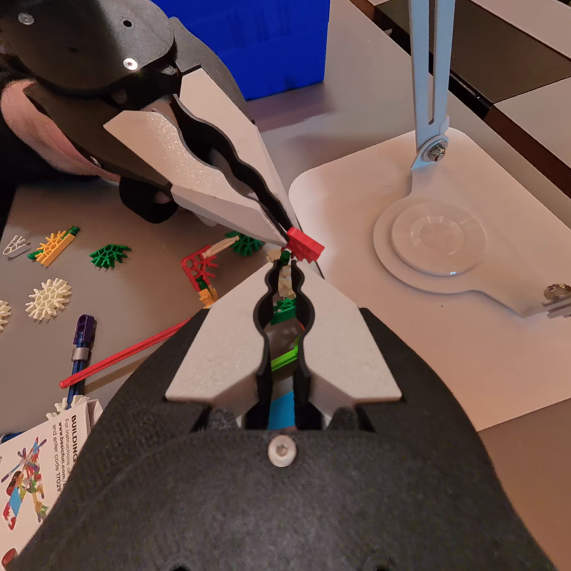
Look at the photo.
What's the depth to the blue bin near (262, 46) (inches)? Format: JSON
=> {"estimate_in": 9.6}
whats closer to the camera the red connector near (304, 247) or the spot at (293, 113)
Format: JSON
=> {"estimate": "red connector near (304, 247)"}
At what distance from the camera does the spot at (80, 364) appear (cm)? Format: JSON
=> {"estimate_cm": 18.1}
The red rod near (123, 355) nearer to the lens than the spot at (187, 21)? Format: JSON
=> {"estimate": true}
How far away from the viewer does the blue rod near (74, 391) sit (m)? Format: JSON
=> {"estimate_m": 0.174}
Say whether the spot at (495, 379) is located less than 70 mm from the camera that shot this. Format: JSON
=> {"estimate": false}
